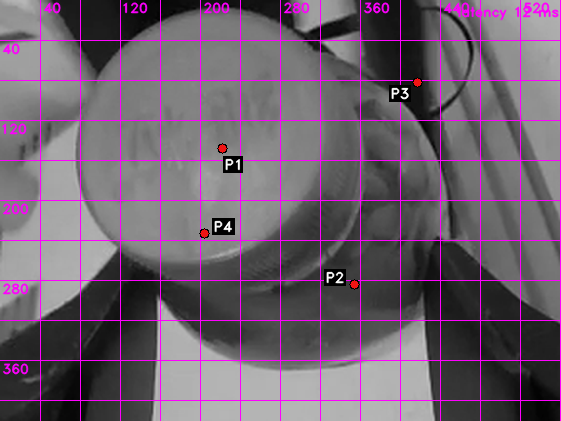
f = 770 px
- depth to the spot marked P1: 10.5 cm
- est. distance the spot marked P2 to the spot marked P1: 3.9 cm
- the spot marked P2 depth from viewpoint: 13.0 cm
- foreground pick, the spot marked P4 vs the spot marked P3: the spot marked P4
